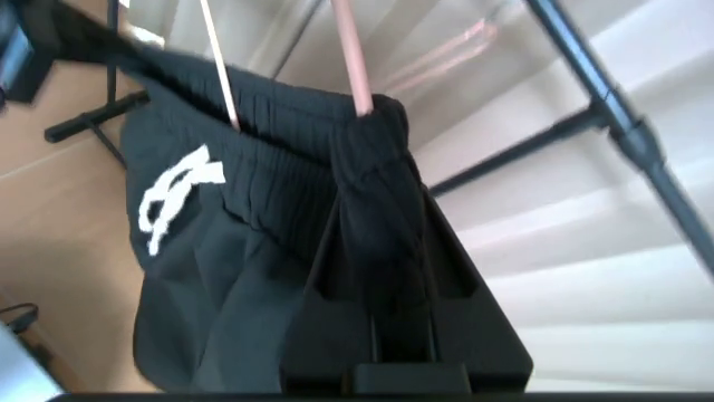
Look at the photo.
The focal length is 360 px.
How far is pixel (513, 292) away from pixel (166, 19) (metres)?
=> 1.316 m
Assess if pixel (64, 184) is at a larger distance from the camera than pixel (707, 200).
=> Yes
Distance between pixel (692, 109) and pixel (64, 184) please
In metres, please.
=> 1.427 m
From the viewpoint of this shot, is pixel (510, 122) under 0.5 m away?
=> No
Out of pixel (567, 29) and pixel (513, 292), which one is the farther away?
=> Pixel (513, 292)
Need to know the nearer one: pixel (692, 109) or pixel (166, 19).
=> Pixel (692, 109)
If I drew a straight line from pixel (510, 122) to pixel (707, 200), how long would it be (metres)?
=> 0.304 m
